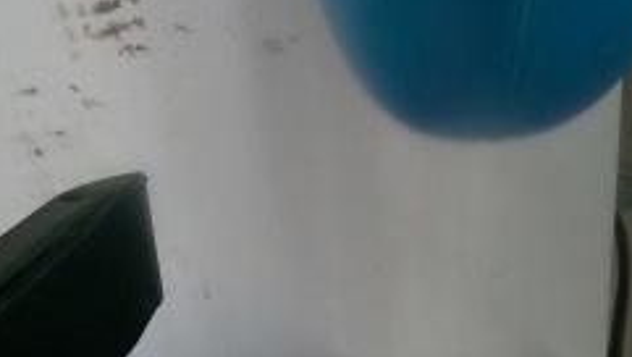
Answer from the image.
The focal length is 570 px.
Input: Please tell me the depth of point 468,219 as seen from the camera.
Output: 11.4 inches
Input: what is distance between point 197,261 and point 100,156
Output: 2.9 inches
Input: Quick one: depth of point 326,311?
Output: 12.6 inches
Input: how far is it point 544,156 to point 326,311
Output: 5.7 inches
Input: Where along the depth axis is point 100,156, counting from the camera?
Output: 12.0 inches
